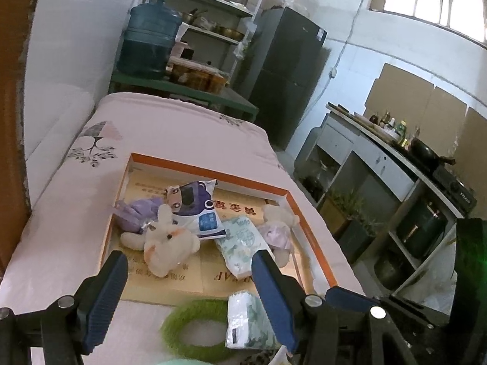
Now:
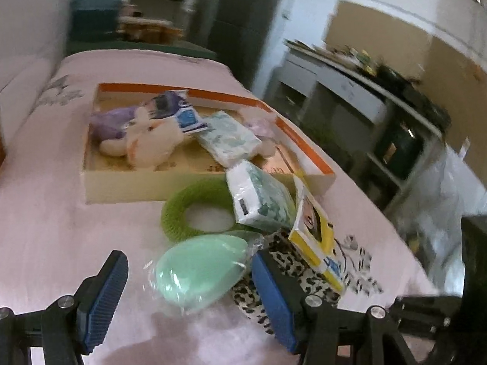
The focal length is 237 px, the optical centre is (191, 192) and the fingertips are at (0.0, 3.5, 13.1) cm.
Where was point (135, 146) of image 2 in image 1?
[152, 251]
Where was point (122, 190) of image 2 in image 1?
[133, 295]
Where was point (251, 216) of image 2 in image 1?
[239, 346]
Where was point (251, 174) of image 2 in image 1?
[249, 309]
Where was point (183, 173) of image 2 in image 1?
[190, 291]
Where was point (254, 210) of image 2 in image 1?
[242, 343]
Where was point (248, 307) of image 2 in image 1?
out of view
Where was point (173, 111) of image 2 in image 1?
[197, 210]
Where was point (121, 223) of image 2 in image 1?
[126, 323]
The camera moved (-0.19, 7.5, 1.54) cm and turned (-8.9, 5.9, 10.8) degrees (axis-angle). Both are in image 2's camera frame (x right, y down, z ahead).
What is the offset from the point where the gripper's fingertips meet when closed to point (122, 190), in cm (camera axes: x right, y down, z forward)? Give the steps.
Same point in image 1: (133, 295)
Lens distortion: too large to triangulate
Depth ≈ 18.4 cm
Right of the camera = (x - centre x) · depth / focal length = (122 - 191) · 18.4 / 237 = -5.4 cm
Down from the camera = (y - centre y) · depth / focal length = (190 - 192) · 18.4 / 237 = -0.2 cm
Offset = (right, down, depth) - fingertips = (-5.4, -0.2, 18.4) - (0.0, 3.5, 13.1) = (-5.4, -3.7, 5.3) cm
If I closed now, would that point be between the fingertips? no
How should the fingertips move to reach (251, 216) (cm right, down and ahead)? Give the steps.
Same point in image 1: (239, 346)
Lens distortion: too large to triangulate
Depth ≈ 16.6 cm
Right of the camera ≈ 4.4 cm
Down from the camera ≈ 1.7 cm
Offset = (right, down, depth) - fingertips = (4.4, 1.7, 16.6) - (0.0, 3.5, 13.1) = (4.4, -1.8, 3.5) cm
If I closed now, would that point be between the fingertips? no
